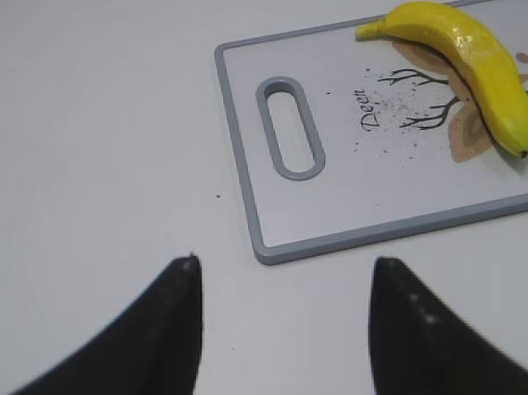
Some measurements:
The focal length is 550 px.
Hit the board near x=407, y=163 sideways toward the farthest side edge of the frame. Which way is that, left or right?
Left.
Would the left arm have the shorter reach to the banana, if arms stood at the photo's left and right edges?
No.
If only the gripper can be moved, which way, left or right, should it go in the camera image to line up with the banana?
Right.
